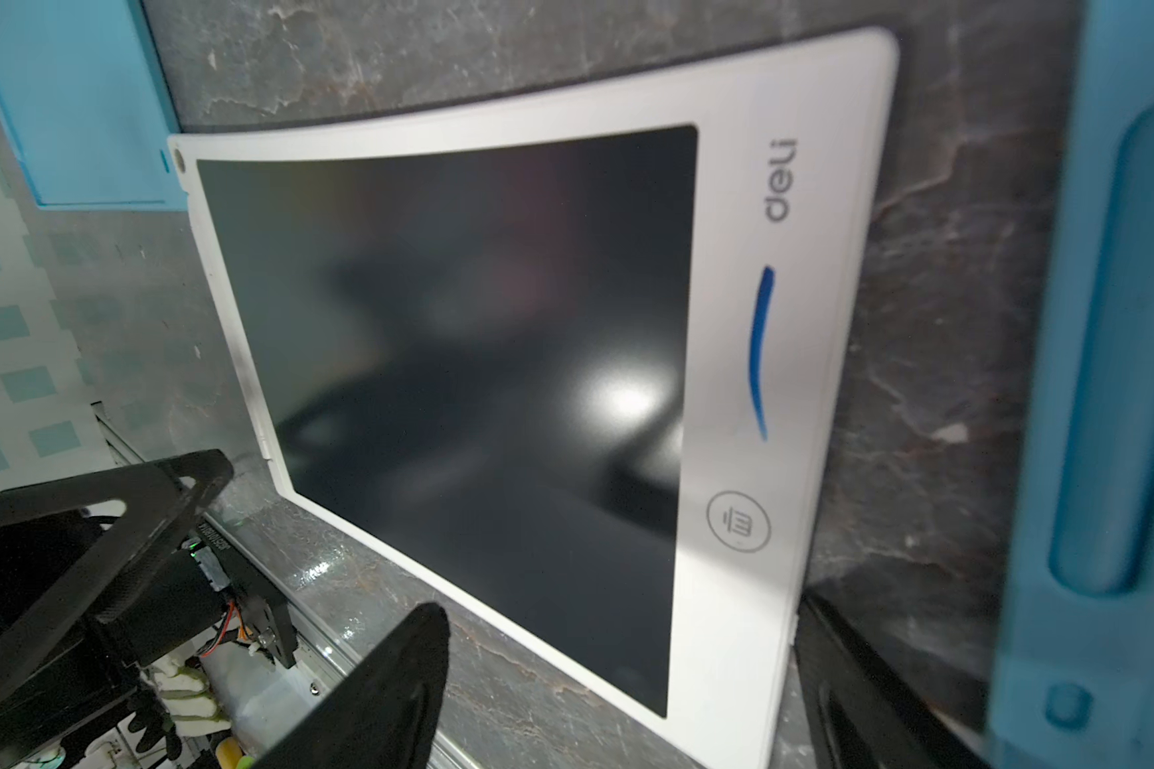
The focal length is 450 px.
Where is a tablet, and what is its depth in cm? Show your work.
Pixel: (535, 294)
Edges: (533, 94), (629, 713)
Apparent size = sqrt((629 - 533)**2 + (713 - 94)**2) = 626 px
True size ~ 15.9 cm
Depth = focal length * true size / apparent size = 450 * 15.9 / 626 = 11.4 cm
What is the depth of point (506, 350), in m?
0.117
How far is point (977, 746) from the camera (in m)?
0.086
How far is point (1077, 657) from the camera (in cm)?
7.1
